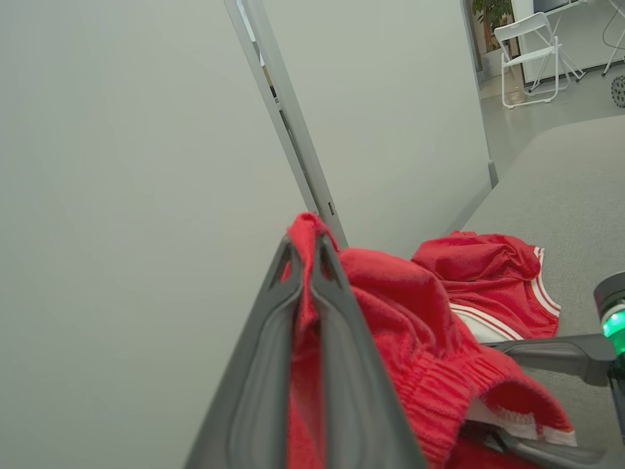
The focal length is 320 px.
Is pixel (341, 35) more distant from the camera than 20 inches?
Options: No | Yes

Yes

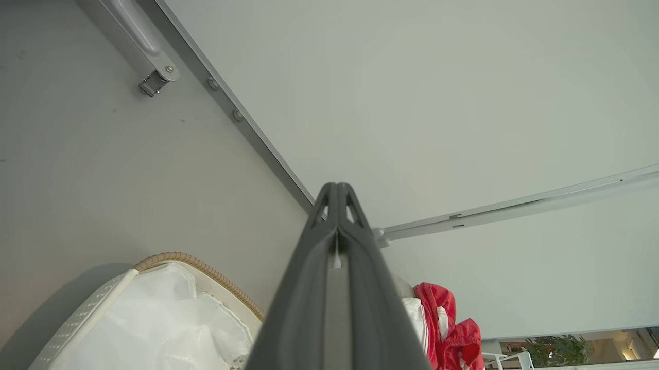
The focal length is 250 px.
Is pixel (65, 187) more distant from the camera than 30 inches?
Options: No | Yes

No

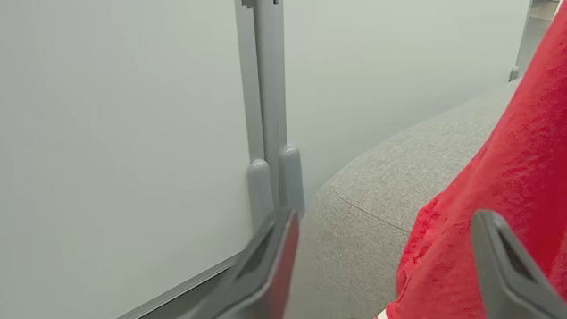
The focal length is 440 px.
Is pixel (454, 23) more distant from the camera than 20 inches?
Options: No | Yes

Yes

